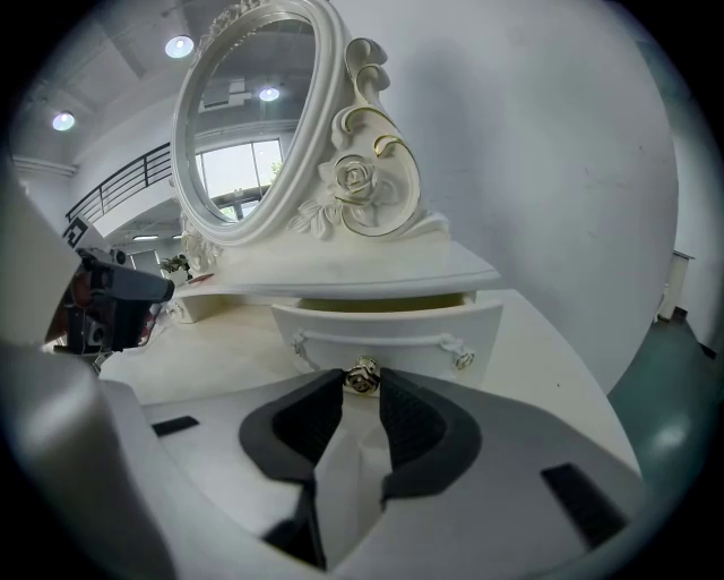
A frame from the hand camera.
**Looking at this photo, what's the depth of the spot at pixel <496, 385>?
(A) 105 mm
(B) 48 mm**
(A) 105 mm

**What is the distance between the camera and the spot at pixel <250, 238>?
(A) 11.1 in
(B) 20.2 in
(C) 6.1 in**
(A) 11.1 in

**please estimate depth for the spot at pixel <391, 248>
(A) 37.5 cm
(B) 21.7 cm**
(B) 21.7 cm

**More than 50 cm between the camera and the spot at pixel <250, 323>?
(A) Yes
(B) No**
(B) No

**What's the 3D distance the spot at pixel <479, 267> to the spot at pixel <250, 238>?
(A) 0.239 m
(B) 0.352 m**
(B) 0.352 m

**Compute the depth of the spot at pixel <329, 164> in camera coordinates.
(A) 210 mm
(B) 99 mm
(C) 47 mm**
(A) 210 mm

